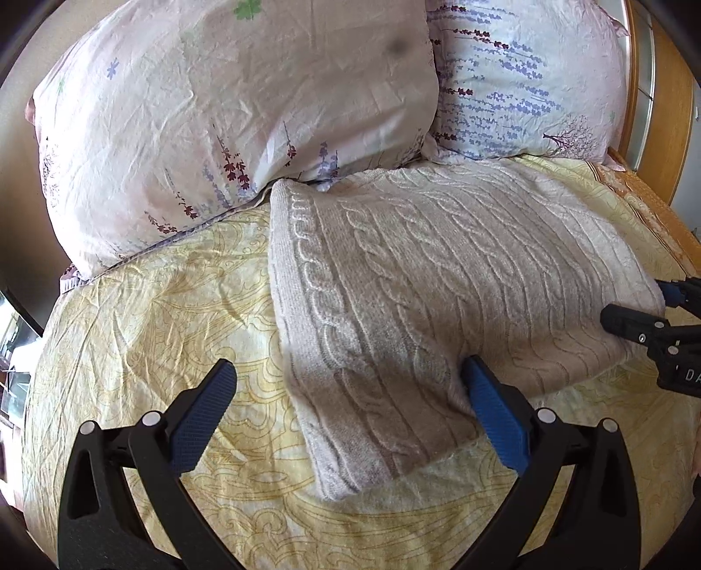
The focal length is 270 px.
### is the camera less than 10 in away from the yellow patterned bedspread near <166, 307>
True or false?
True.

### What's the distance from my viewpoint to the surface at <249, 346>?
Approximately 6.5 in.

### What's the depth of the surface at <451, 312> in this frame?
Approximately 4.0 in.

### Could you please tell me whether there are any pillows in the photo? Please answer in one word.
Yes

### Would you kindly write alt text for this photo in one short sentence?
Black grippers with blue pads around a beige cable-knit item on a bed.

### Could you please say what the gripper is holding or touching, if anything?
The beige cable-knit fabric

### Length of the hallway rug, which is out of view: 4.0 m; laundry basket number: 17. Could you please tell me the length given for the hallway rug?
4.0 m

